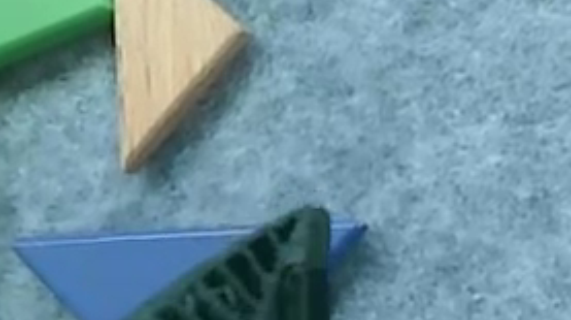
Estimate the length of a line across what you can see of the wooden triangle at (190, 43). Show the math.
True size ≈ 2.5 cm
Opposite edges: (116, 45), (248, 42)
Apparent size = √((248 − 116)² + (45 − 42)²) = 132 px
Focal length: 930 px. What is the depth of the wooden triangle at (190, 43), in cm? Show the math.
Depth = focal length × true size / apparent size = 930 × 2.5 / 132 = 17.6 cm
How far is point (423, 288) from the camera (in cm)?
16.8
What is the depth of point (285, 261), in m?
0.115
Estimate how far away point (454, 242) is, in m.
0.168
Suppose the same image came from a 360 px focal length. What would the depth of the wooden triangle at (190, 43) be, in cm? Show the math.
Depth = focal length × true size / apparent size = 360 × 2.5 / 132 = 6.8 cm
